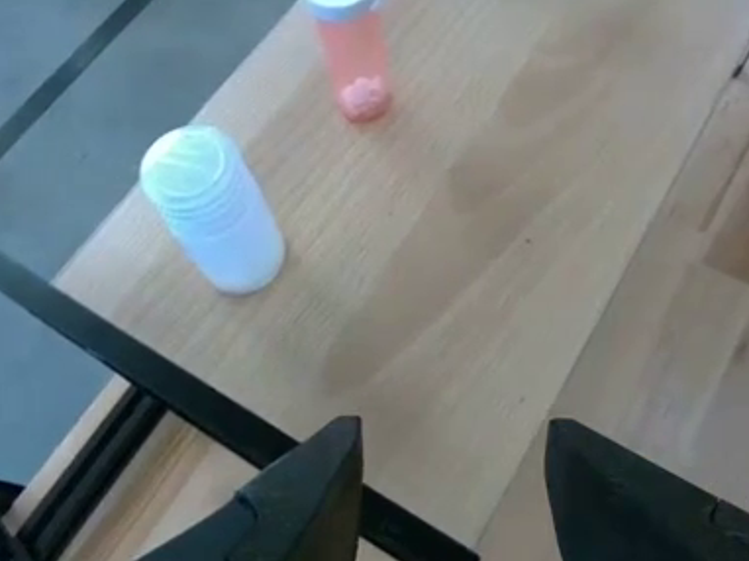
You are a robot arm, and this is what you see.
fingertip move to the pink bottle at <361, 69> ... Left: 29 mm; up: 70 mm; forward: 177 mm.
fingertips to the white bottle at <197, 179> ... Left: 77 mm; up: 34 mm; forward: 107 mm.
